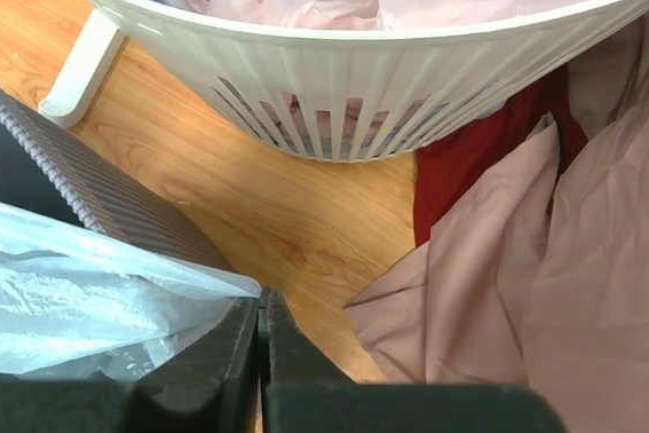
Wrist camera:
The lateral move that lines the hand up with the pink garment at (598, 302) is 167 millimetres right.
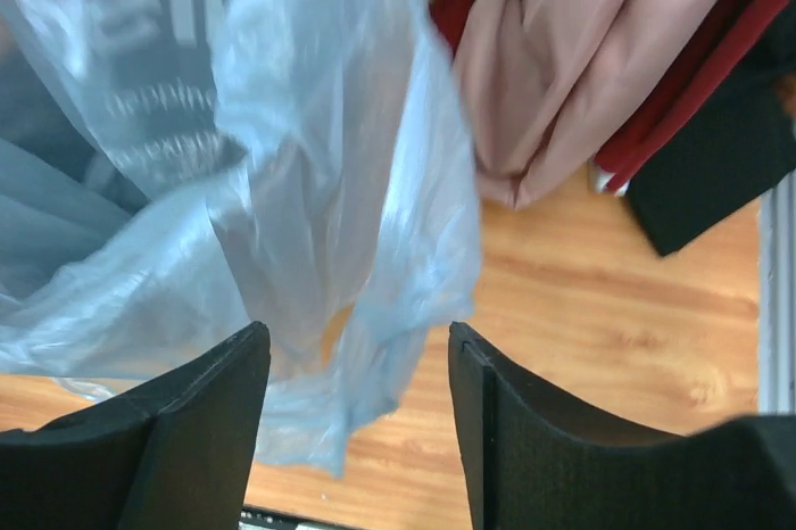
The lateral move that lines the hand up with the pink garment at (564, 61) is 111 millimetres right.
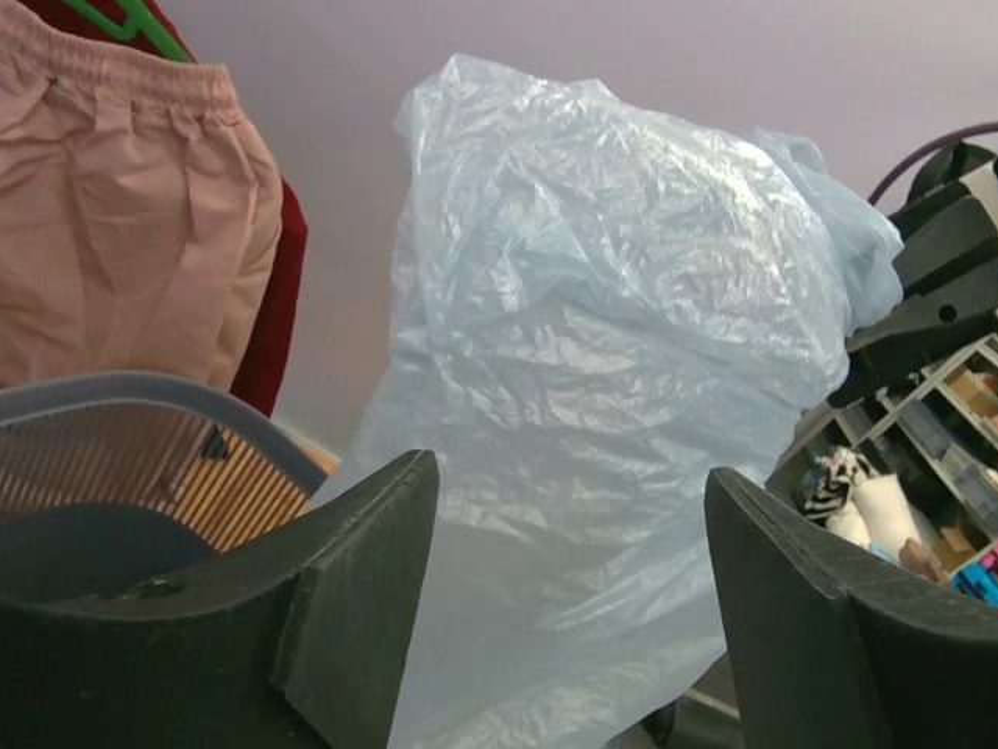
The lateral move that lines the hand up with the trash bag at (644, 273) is 20 millimetres right.
